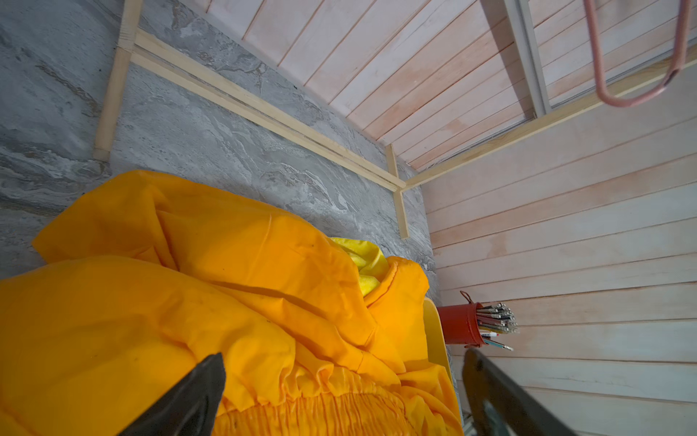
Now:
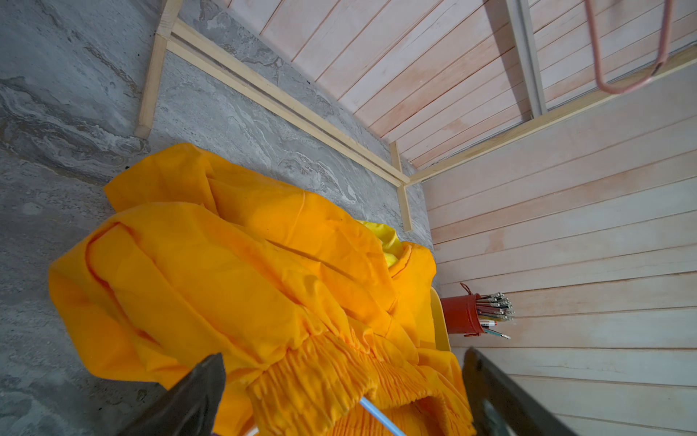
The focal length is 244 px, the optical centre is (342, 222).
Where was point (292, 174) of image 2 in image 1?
[275, 187]
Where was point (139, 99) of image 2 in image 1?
[98, 118]
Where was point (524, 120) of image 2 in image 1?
[526, 118]
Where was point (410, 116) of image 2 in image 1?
[405, 117]
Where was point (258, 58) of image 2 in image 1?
[238, 65]
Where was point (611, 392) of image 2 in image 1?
[621, 408]
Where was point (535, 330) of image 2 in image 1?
[540, 339]
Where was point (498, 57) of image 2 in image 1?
[496, 53]
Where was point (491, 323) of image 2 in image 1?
[493, 333]
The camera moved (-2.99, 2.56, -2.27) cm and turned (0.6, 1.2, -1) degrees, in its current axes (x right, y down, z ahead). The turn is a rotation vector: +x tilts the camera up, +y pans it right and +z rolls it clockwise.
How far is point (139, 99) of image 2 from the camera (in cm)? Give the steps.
In image 1: (98, 118)
Lens distortion: small
Without the rotation = (98, 118) rotated by (-0.6, -1.2, 1) degrees = (91, 114)
Parallax in x = 91 - 139 = -48 px
Pixels from centre = 91 - 342 = -251 px
Depth = (focal length × move right - pixels from centre × move ahead) / parallax = (244 × (-2.99) - (-251) × (-2.27)) / (-48) = (-729.56 - 569.77) / (-48) = -1299.33 / (-48) = 27.1 cm
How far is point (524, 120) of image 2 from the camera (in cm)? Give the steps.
In image 1: (526, 118)
Lens distortion: small
Without the rotation = (526, 118) rotated by (-0.6, -1.2, 1) degrees = (519, 126)
Parallax in y = 126 - 120 = 6 px, too small to triangulate
Depth ≈ 75.8 cm
